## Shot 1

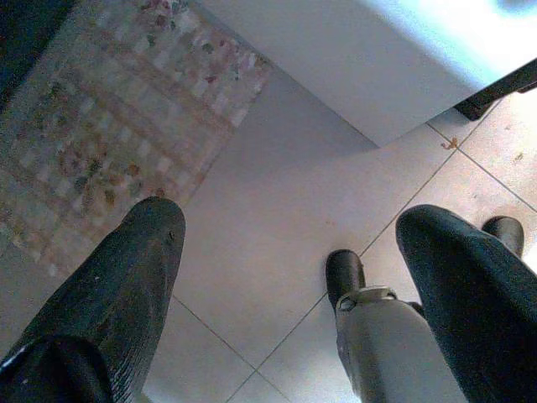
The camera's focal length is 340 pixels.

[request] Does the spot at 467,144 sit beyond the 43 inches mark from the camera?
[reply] no
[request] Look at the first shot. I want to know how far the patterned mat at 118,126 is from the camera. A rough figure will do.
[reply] The image puts the patterned mat at 118,126 at a depth of 27 inches.
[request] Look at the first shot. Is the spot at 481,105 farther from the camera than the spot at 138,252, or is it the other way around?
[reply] Of the spot at 481,105 and the spot at 138,252, the camera is farther from the spot at 481,105.
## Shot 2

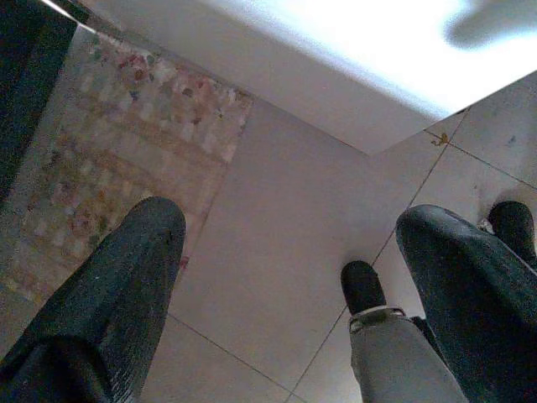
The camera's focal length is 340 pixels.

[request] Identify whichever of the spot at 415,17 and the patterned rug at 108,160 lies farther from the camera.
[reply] Between the spot at 415,17 and the patterned rug at 108,160, the more distant from the lens is the patterned rug at 108,160.
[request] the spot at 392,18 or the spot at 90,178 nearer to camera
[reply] Of the two, the spot at 392,18 and the spot at 90,178, the one nearest the camera is the spot at 392,18.
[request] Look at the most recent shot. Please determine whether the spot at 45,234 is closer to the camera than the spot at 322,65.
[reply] no
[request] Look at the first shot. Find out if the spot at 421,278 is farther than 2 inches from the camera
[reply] yes
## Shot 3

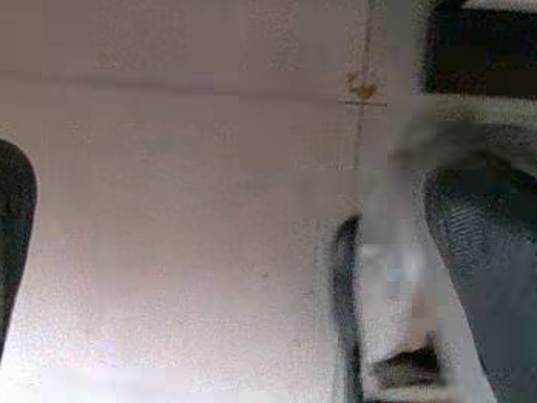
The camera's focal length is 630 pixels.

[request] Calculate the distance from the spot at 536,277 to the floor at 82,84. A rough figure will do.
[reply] The distance of the spot at 536,277 from the floor at 82,84 is about 20 inches.
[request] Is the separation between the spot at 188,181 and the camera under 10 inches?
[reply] no
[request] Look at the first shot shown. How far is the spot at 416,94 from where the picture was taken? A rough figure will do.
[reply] The spot at 416,94 sits 13 inches from the camera.
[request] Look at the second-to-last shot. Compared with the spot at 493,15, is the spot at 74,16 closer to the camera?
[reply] no
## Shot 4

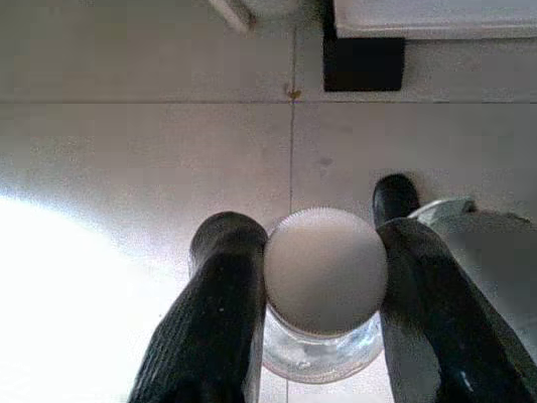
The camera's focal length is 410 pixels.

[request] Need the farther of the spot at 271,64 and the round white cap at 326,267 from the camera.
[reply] In this photo, of the spot at 271,64 and the round white cap at 326,267, the more distant one is the spot at 271,64.
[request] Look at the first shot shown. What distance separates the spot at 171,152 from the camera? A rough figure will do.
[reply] Along the camera's viewing axis, the spot at 171,152 is 26 inches out.
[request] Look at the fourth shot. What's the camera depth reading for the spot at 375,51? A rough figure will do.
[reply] The spot at 375,51 has a depth from the camera of 22 inches.
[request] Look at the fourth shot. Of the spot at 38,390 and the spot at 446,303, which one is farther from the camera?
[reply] Given the spot at 446,303 and the spot at 38,390, the farther one from the lens is the spot at 38,390.
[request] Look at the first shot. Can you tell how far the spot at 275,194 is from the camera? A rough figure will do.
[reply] The z-distance from the camera to the spot at 275,194 is 25 inches.
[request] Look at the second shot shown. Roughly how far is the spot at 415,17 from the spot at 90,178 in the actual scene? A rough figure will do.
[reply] Measured in 3D, the distance from the spot at 415,17 to the spot at 90,178 is 29 inches.
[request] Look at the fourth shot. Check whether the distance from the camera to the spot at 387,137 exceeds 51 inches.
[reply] no
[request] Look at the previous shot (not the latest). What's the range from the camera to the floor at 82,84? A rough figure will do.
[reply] The floor at 82,84 appears at a camera distance of 21 inches.
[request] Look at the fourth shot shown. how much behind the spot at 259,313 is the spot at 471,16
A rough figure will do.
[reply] The range offset of the spot at 471,16 beyond the spot at 259,313 is 16 inches.
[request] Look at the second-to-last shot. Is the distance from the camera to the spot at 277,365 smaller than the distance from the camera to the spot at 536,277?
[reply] no
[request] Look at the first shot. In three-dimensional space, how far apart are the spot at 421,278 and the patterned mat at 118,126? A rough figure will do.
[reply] The straight-line distance between the spot at 421,278 and the patterned mat at 118,126 is 28 inches.
